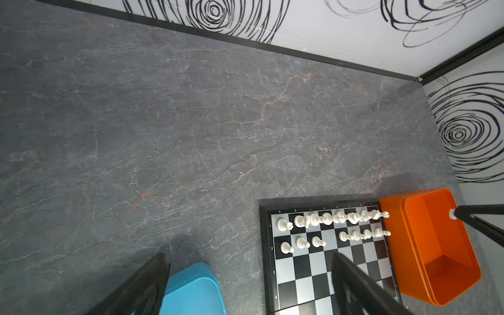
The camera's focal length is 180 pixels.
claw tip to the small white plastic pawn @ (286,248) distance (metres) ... 0.211
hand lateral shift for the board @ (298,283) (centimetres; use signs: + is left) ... -7.9
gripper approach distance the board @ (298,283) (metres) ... 0.106
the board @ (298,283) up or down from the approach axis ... down
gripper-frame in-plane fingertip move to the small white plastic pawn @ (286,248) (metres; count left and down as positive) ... -0.060, 0.155
